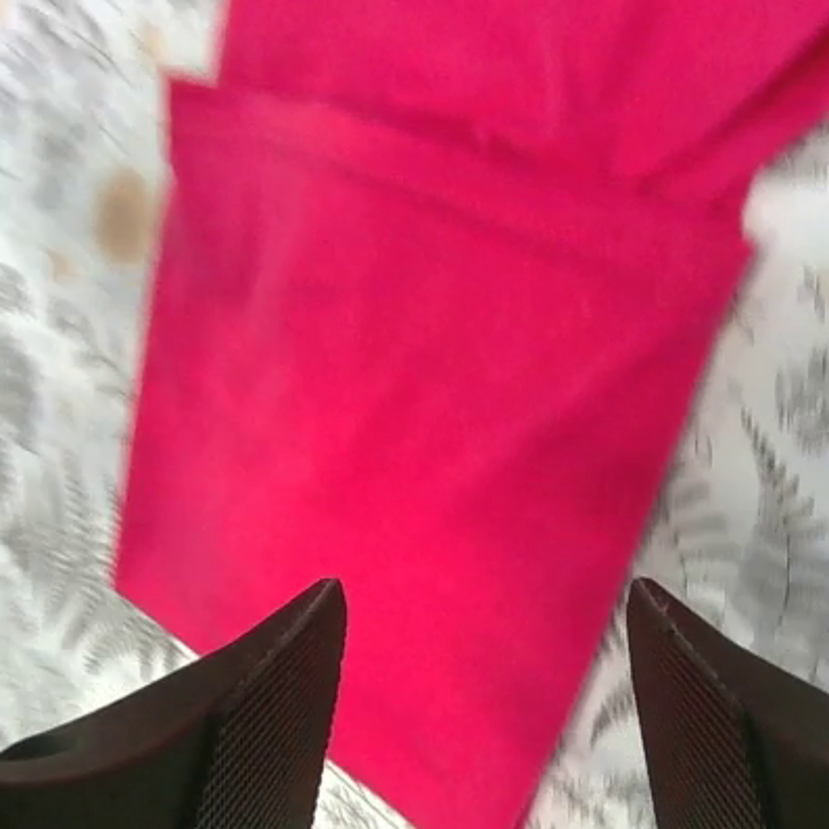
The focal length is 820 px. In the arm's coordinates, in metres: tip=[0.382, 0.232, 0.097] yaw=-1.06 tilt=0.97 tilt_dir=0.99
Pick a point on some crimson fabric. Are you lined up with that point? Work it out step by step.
Crimson fabric: at (456, 253)
Where the gripper would land, going straight down: (664, 549)
Gap right in the image ≈ -0.059 m
Gap up in the image ≈ 0.082 m
Image right, in the arm's axes = (cos(yaw), sin(yaw)) = (cos(-1.06), sin(-1.06)) = (0.489, -0.872)
Image up, in the arm's axes = (-sin(yaw), cos(yaw)) = (0.872, 0.489)
Move = gap right × image right + gap up × image up = -0.059 × (0.489, -0.872) + 0.082 × (0.872, 0.489) = (0.043, 0.092) m
Target = tip + move = (0.382, 0.232) + (0.043, 0.092) = (0.425, 0.324) m
Length of the move = √(0.043² + 0.092²) = 0.102 m
Lined up (within 0.02 m)? 0.102 ≥ 0.02, so no
